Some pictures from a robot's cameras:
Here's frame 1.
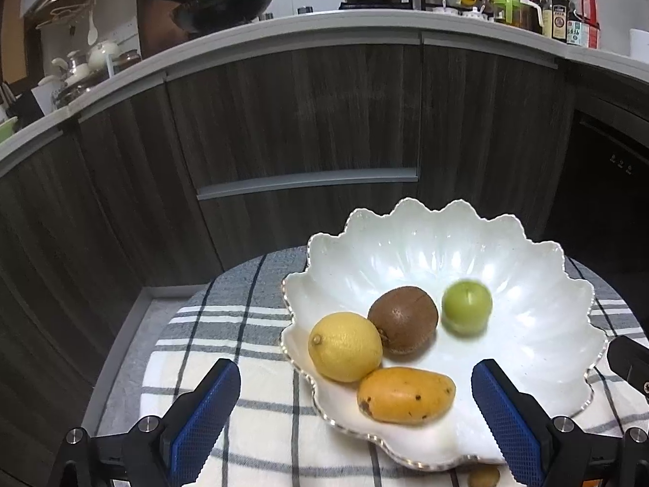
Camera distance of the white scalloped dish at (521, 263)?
299 mm
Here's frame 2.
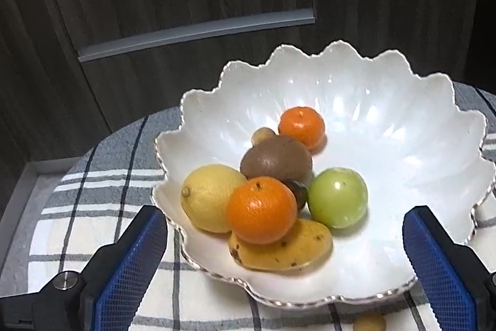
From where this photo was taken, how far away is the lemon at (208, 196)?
244 mm
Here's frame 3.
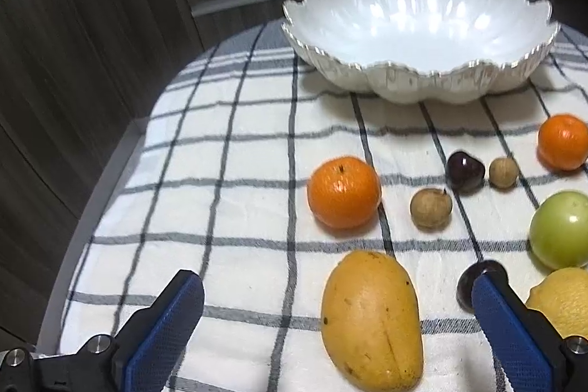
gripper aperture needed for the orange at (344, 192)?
46 mm
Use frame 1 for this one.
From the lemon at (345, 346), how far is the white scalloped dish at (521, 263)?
222 mm
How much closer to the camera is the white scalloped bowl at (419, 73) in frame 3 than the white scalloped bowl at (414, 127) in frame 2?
111 mm
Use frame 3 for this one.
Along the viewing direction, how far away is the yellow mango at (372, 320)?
147 mm
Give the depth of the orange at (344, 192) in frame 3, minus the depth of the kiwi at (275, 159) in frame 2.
-81 mm
